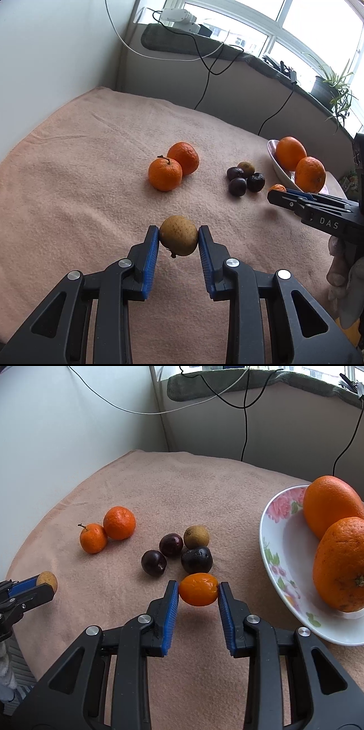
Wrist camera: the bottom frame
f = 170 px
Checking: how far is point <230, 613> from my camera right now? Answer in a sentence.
In this image, the depth of point <230, 613> is roughly 8.5 cm.

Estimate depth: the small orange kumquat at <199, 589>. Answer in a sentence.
The estimated depth of the small orange kumquat at <199, 589> from the camera is 11.4 cm.

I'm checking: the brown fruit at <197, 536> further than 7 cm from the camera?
Yep.

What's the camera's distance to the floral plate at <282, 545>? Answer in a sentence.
The distance between the lens and the floral plate at <282, 545> is 13.5 cm.

